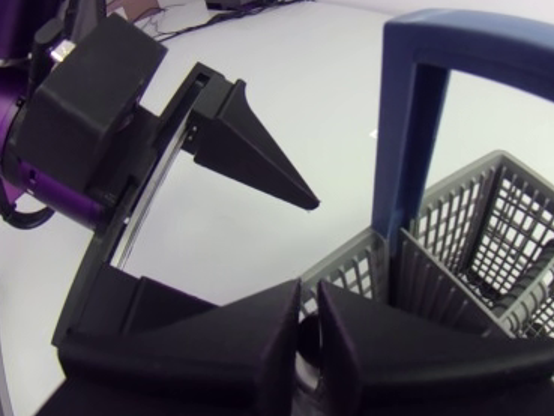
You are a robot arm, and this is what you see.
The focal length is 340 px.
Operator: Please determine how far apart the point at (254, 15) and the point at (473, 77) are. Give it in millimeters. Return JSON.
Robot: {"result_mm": 609}
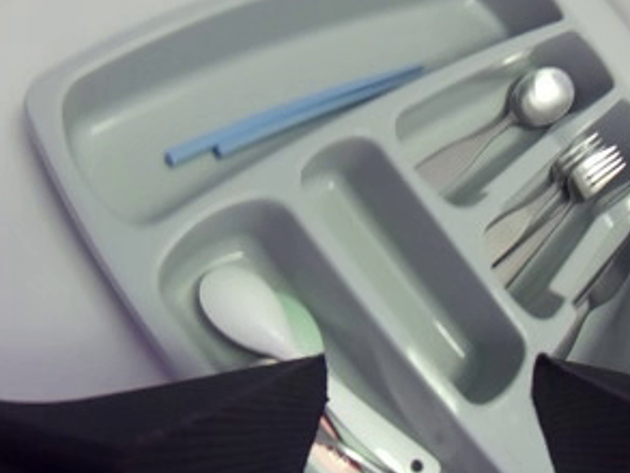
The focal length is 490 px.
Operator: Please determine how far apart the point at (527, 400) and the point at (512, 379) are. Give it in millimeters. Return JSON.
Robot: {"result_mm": 12}
